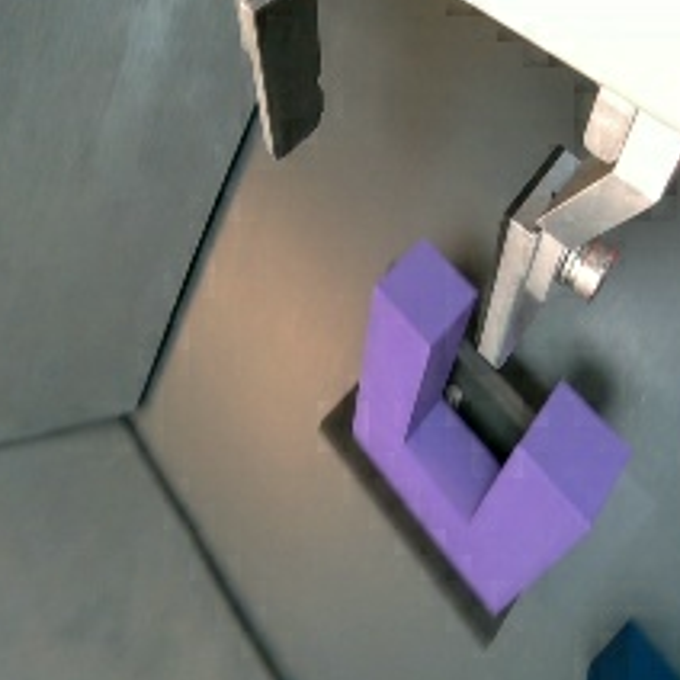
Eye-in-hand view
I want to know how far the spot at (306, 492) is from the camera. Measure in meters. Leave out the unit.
0.334
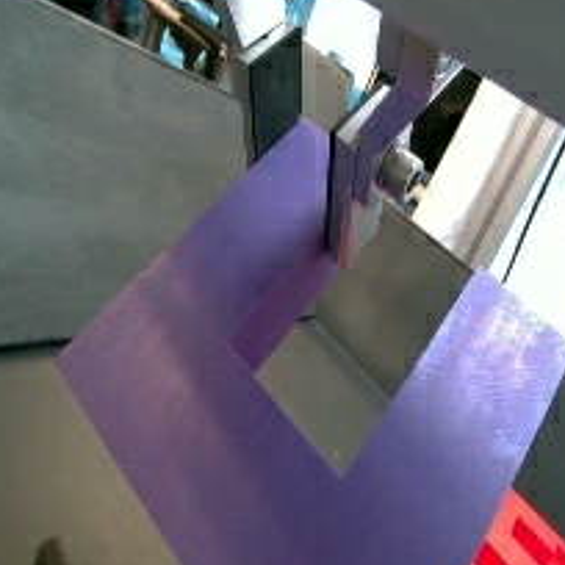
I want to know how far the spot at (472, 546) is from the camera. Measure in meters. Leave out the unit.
0.130
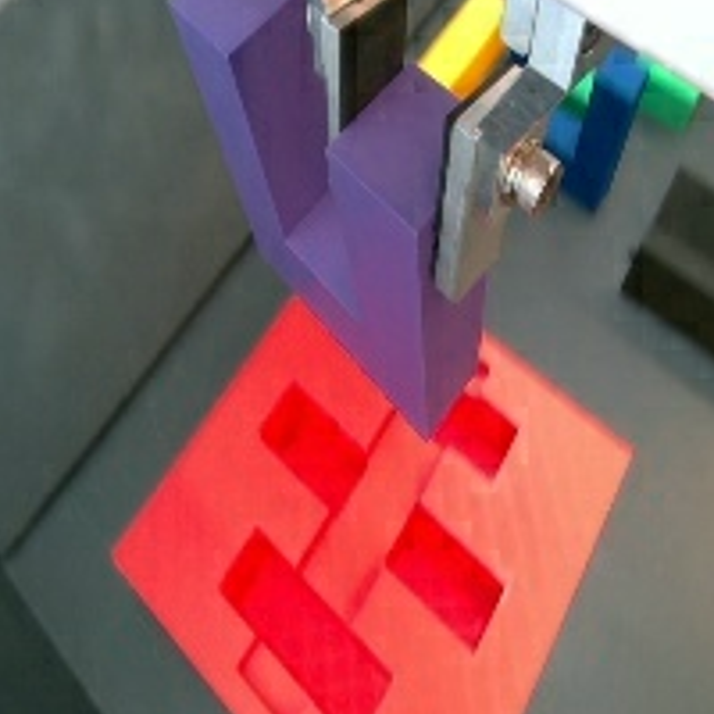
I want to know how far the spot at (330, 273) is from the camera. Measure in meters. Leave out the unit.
0.210
